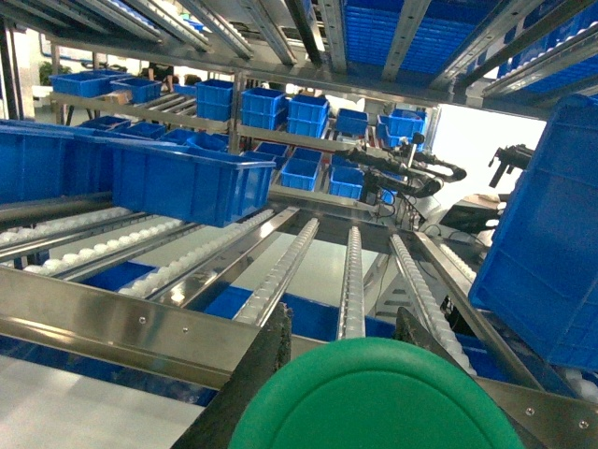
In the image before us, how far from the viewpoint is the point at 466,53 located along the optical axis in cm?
79.5

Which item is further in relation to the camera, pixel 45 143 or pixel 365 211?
pixel 365 211

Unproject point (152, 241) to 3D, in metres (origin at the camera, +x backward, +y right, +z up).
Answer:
(-0.798, -0.329, -0.022)

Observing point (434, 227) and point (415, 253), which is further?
point (434, 227)

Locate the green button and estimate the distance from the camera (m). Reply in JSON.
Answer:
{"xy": [374, 398], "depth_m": 0.061}

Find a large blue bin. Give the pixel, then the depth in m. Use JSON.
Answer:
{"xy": [188, 182], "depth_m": 0.900}

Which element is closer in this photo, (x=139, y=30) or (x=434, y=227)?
(x=139, y=30)

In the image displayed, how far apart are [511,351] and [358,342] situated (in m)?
0.524

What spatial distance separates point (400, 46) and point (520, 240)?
529mm

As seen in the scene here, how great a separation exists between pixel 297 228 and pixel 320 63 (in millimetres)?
518

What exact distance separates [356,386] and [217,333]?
1.302 ft

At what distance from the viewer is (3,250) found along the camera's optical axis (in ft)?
2.009

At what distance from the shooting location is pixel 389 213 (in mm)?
1572

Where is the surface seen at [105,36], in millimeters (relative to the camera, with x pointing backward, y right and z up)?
(-1193, -648, 629)

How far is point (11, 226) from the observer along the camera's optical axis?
717mm

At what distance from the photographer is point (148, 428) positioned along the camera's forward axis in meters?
0.477

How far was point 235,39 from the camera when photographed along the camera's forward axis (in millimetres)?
1058

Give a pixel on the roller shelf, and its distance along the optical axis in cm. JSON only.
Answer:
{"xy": [281, 271], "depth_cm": 71.1}

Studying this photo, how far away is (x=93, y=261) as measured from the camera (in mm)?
619

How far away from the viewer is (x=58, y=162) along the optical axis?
33.95 inches
